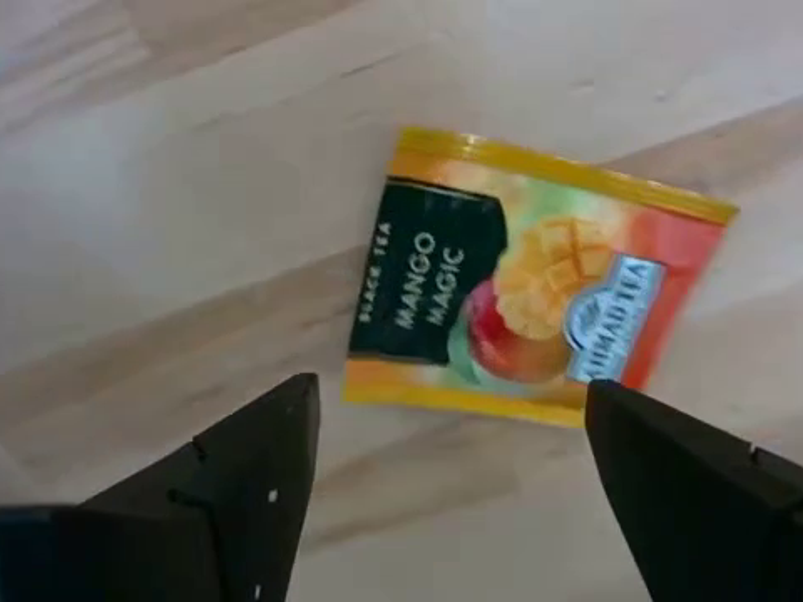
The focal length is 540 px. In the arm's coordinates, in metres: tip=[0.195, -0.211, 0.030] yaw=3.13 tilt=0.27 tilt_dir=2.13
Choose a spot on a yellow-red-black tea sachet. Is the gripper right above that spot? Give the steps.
Yellow-red-black tea sachet: pixel (531, 286)
Where the gripper would land: (438, 330)
Offset right in the image ≈ 0.022 m
Offset up in the image ≈ 0.010 m
Image right, in the arm's axes = (cos(yaw), sin(yaw)) = (cos(3.13), sin(3.13)) = (-1.000, 0.012)
Image up, in the arm's axes = (-sin(yaw), cos(yaw)) = (-0.012, -1.000)
Move = offset right * image right + offset up * image up = 0.022 * (-1.000, 0.012) + 0.010 * (-0.012, -1.000) = (-0.022, -0.010) m
New position = tip + move = (0.195, -0.211) + (-0.022, -0.010) = (0.173, -0.221) m
Distance to move = sqrt((-0.022)^2 + (-0.010)^2) = 0.024 m
Lined up (within 0.02 m)? 0.024 >= 0.02, so no
